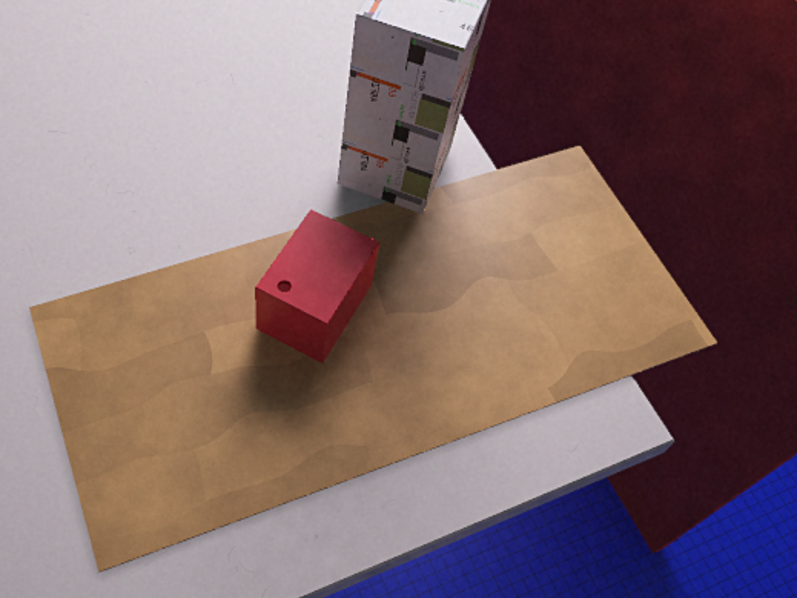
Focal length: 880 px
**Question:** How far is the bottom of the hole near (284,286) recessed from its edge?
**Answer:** 0.5 centimetres

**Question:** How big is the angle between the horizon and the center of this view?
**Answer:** 58°

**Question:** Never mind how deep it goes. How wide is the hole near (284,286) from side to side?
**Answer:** 1.1 centimetres

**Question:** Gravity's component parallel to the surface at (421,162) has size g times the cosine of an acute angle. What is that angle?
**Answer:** 0°

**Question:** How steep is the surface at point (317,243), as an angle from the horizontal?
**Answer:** 0°

